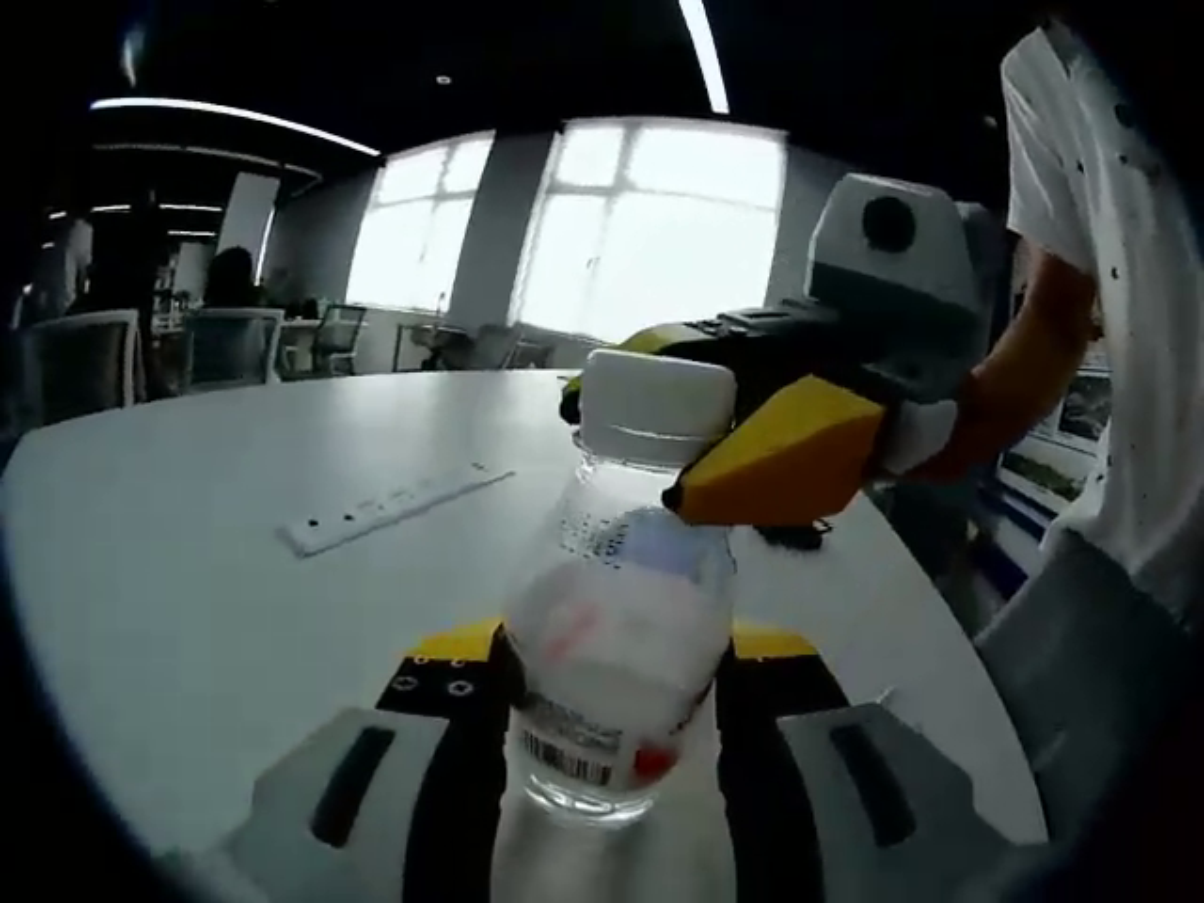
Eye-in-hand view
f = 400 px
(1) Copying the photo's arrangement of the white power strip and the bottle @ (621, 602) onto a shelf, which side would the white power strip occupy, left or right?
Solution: left
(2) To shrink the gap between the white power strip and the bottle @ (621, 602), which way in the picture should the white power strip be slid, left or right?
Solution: right
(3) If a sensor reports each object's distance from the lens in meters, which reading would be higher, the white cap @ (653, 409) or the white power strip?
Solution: the white power strip
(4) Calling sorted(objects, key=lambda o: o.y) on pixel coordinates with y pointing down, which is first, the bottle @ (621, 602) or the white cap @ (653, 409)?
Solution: the white cap
